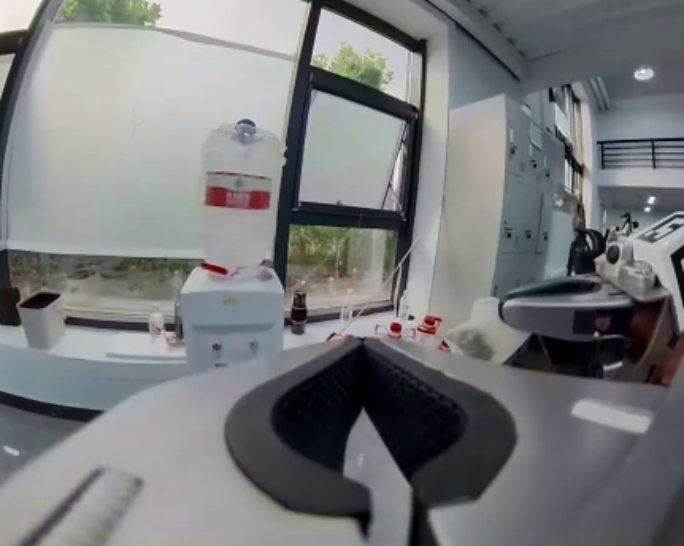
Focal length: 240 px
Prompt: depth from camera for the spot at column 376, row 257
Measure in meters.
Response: about 1.819 meters

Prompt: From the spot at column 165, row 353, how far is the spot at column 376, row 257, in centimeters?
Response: about 144.5 centimeters

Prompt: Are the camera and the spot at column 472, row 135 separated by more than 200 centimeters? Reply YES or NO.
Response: NO

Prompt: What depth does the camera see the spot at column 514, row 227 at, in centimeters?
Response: about 116.2 centimeters

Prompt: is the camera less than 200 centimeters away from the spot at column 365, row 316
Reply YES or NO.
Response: YES

